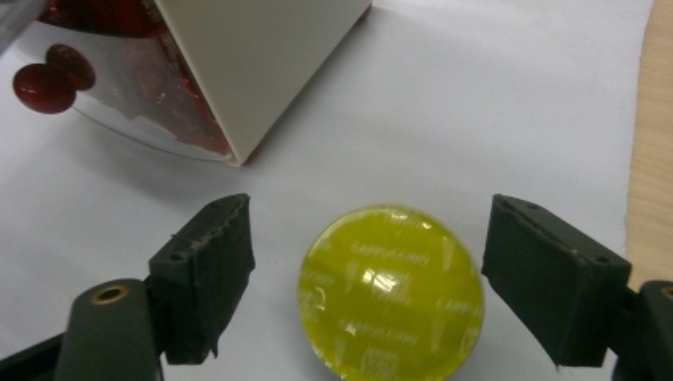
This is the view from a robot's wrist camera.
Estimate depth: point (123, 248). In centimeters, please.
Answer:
Around 15.1 centimeters
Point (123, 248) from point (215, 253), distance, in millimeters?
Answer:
Around 105 millimeters
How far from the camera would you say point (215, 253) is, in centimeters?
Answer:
Around 7.3 centimeters
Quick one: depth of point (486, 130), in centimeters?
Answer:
Around 17.2 centimeters
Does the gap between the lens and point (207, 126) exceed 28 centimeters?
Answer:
No
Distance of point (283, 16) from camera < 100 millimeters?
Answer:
No
